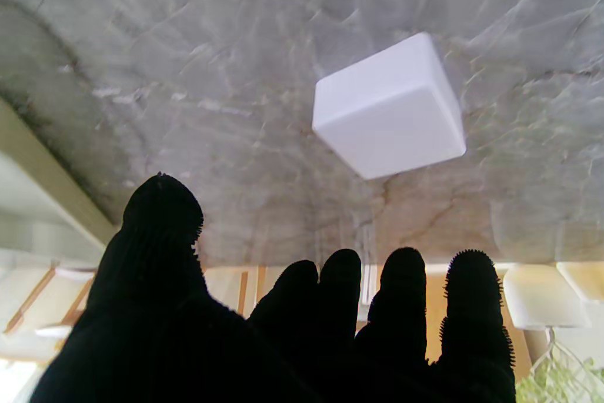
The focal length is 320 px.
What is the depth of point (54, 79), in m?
0.181
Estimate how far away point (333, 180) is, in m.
0.255
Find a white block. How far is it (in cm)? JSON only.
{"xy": [389, 105], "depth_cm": 13.6}
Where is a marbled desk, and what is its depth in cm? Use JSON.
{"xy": [560, 97], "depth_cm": 16.1}
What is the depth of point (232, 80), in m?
0.170
